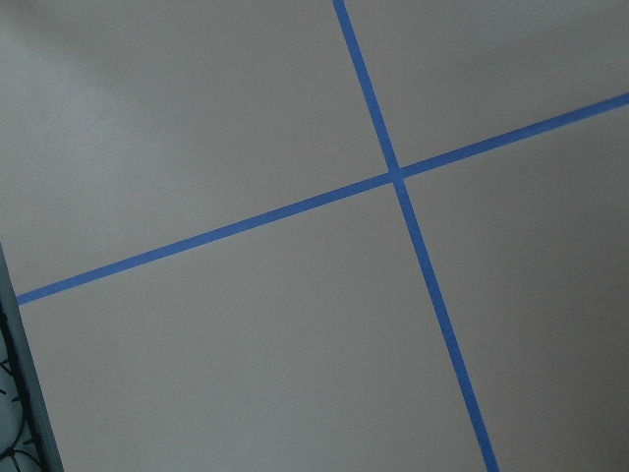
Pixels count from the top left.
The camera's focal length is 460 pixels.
Let me know the depth of the point at 320,29. Roughly is fine.
Answer:
0.43 m
In three-dimensional space, how far apart are the point at 253,45 and the point at 320,29? Roughly is fine.
Answer:
0.07 m
Please tell me whether the point at 35,191 or the point at 519,428 is farther from the camera.
Answer:
the point at 35,191
Estimate the distance between the camera and the point at 558,246. Roughly is fine.
Answer:
0.40 m
Report the depth value at the point at 102,335. Roughly is fine.
Answer:
0.45 m
